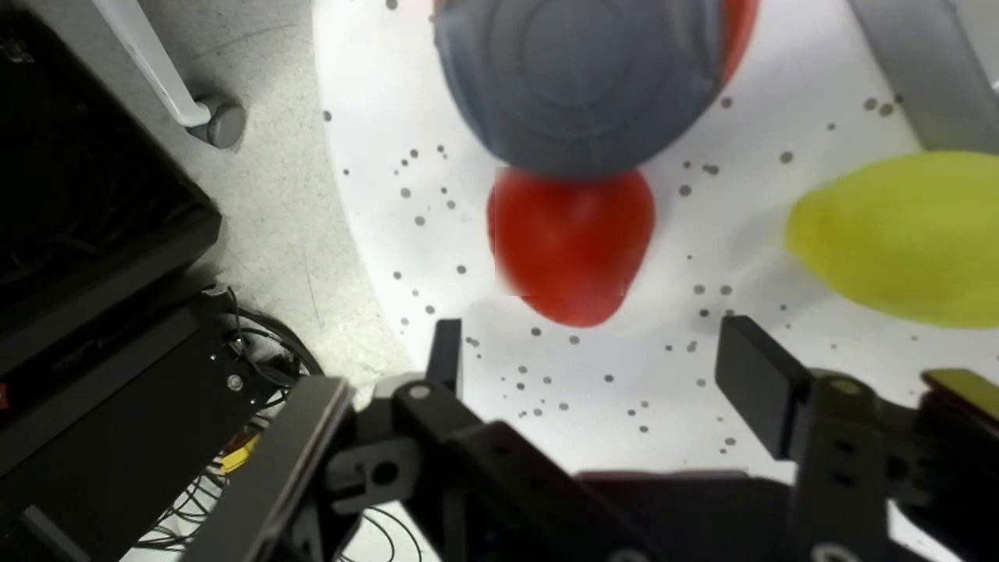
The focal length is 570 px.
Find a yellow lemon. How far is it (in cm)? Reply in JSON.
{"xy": [893, 231], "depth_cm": 11.9}
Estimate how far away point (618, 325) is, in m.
0.18
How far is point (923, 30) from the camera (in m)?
0.12
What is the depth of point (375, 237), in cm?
18.1
